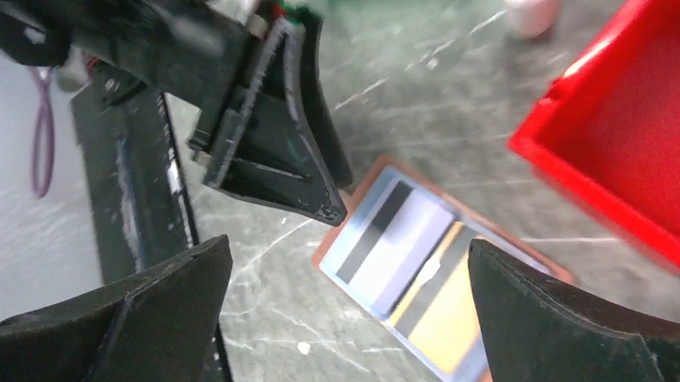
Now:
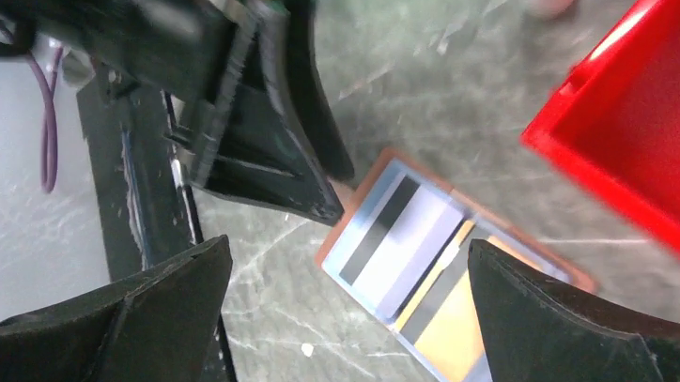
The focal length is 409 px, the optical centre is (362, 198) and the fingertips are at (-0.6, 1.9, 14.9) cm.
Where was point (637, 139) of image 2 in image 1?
[608, 147]
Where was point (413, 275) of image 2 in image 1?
[406, 274]
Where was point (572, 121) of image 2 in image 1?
[552, 130]
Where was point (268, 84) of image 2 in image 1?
[286, 93]
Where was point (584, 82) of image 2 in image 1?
[562, 95]
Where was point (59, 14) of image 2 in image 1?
[93, 25]
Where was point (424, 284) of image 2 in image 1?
[416, 282]
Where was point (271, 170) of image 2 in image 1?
[282, 172]
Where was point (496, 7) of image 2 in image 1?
[481, 28]
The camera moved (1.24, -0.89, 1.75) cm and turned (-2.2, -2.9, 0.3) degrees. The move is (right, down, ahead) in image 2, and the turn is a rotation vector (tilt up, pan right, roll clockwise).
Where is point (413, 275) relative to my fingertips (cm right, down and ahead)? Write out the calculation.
Match in image 1: (406, 274)
Lens distortion: small
Without the rotation = (406, 274) rotated by (2.2, 2.9, -0.3) degrees = (427, 258)
Parallax in y = 258 - 275 = -17 px
Pixels from centre = 258 - 198 = 60 px
Depth = (focal length * move down - pixels from centre * move ahead) / parallax = (409 * (-0.89) - 60 * 1.75) / (-17) = (-364.01 - 105) / (-17) = -469.01 / (-17) = 27.6 cm
Right of the camera = (x - centre x) * depth / focal length = (413 - 362) * 27.6 / 409 = 3.4 cm
Down from the camera = (y - centre y) * depth / focal length = (275 - 198) * 27.6 / 409 = 5.2 cm
Offset = (right, down, depth) - fingertips = (3.4, 5.2, 27.6) - (-0.6, 1.9, 14.9) = (4.0, 3.3, 12.7) cm
Between the fingers? no
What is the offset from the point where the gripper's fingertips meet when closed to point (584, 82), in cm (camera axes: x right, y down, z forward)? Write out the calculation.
Match in image 1: (562, 95)
Lens distortion: small
Without the rotation = (562, 95) rotated by (2.2, 2.9, -0.3) degrees = (590, 74)
Parallax in y = 74 - 82 = -8 px, too small to triangulate
Depth by eye: about 18.0 cm
Right of the camera: about 9.9 cm
Down from the camera: about -5.2 cm
Offset = (right, down, depth) - fingertips = (9.9, -5.2, 18.0) - (-0.6, 1.9, 14.9) = (10.5, -7.1, 3.1) cm
Between the fingers? no
